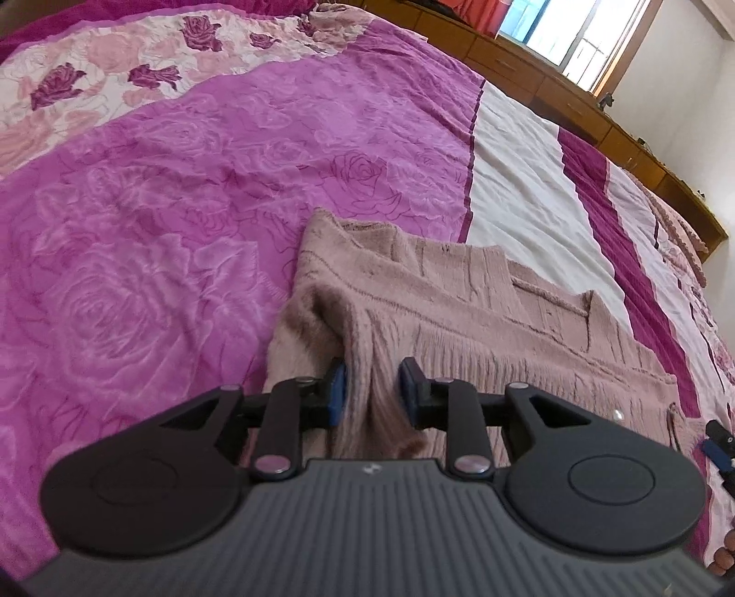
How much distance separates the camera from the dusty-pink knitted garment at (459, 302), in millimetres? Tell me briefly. Around 264 millimeters.
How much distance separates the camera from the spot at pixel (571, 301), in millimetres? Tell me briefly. Around 357 millimeters.
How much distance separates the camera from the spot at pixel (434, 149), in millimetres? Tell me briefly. Around 513 millimeters.
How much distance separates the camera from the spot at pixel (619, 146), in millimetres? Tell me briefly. Around 1905 millimeters.
